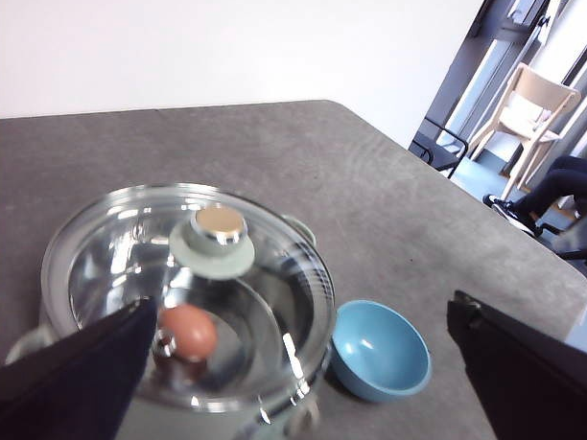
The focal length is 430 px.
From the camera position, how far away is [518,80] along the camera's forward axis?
8.618 ft

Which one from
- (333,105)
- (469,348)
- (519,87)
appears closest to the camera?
(469,348)

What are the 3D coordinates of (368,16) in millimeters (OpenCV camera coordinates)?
(191, -516, 1104)

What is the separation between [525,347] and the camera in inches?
3.74

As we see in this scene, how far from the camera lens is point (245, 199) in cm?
47.3

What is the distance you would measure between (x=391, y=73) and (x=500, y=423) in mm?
1365

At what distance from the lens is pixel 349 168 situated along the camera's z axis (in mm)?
922

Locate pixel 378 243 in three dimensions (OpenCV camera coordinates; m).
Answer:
(0.145, 0.041, 0.738)

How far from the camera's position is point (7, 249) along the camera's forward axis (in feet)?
1.652

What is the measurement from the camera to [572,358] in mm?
88

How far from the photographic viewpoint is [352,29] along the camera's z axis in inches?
43.08

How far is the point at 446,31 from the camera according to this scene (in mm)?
1398

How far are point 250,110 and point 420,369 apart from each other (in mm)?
710

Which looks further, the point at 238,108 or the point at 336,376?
the point at 238,108

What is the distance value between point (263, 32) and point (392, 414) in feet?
2.526

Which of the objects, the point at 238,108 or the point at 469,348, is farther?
the point at 238,108

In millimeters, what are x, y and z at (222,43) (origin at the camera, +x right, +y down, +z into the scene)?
(-142, -351, 873)

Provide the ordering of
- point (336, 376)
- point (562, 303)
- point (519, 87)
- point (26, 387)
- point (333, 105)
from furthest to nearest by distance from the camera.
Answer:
point (519, 87)
point (333, 105)
point (562, 303)
point (336, 376)
point (26, 387)

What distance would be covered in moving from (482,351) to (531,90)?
295.3 cm

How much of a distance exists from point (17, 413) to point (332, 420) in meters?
0.430

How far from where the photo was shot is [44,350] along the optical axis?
0.318ft

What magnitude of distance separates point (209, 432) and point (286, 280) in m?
0.178

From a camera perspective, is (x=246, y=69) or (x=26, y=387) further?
(x=246, y=69)
